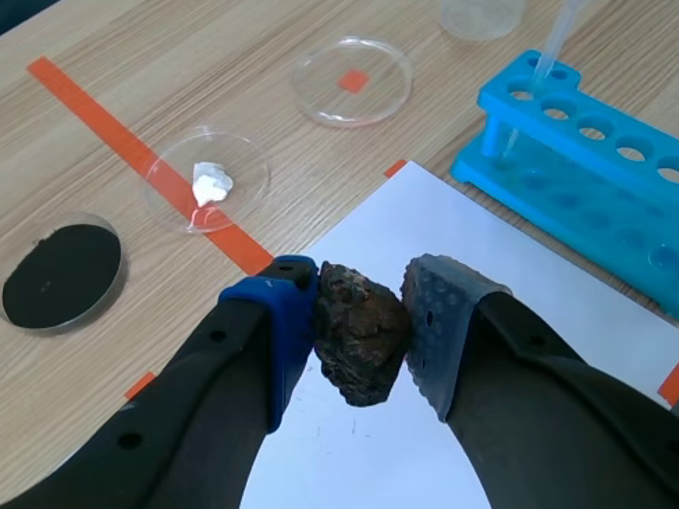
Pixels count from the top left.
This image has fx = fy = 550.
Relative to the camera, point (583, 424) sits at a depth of 83 mm.
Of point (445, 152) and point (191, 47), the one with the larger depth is point (191, 47).
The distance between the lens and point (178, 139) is 411 mm.
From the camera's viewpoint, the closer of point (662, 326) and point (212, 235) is point (662, 326).
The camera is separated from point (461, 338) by 117 mm.
